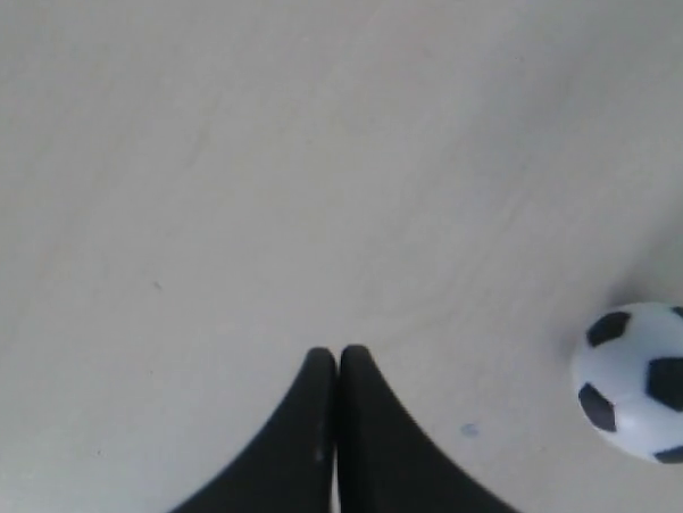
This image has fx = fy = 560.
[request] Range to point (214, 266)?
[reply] about 14.8 cm
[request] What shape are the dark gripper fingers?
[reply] They taper toward narrow, rounded tips.
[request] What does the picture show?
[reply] A black-and-white soccer ball sits on a pale surface, partly cut off at the right edge, with dark gripper fingers at the bottom.
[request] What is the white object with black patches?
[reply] It is a small soccer ball.
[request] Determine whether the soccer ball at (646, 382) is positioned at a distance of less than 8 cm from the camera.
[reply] no
